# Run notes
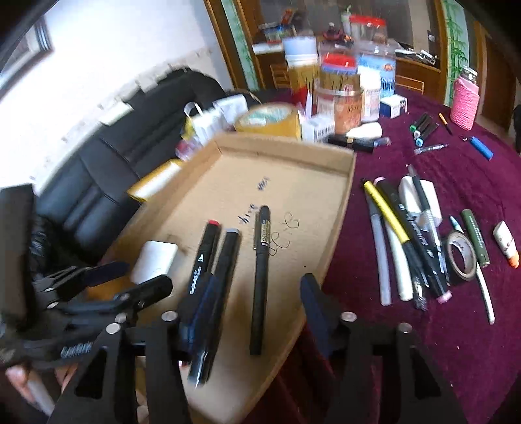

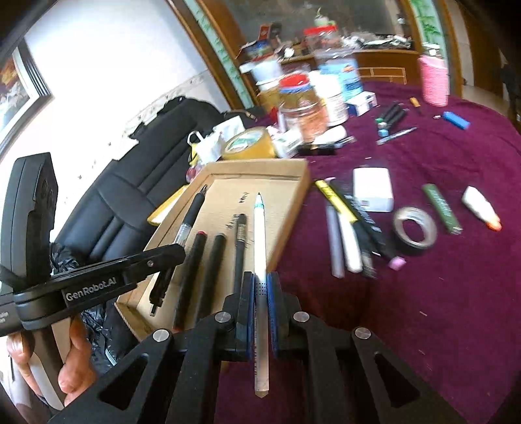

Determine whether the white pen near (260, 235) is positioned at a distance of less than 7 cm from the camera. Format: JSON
{"result": false}
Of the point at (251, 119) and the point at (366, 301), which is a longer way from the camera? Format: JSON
{"result": "point at (251, 119)"}
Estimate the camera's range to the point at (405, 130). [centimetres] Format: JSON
{"result_cm": 28}
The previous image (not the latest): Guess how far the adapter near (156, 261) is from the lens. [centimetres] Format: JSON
{"result_cm": 18}
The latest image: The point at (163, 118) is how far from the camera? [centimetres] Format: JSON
{"result_cm": 109}
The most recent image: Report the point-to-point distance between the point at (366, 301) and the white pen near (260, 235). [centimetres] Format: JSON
{"result_cm": 13}
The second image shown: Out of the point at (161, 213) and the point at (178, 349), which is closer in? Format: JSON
{"result": "point at (178, 349)"}
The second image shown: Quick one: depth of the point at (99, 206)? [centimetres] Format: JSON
{"result_cm": 84}
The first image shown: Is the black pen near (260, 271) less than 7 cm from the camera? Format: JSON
{"result": false}
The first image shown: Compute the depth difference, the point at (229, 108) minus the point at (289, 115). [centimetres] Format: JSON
{"result_cm": 66}
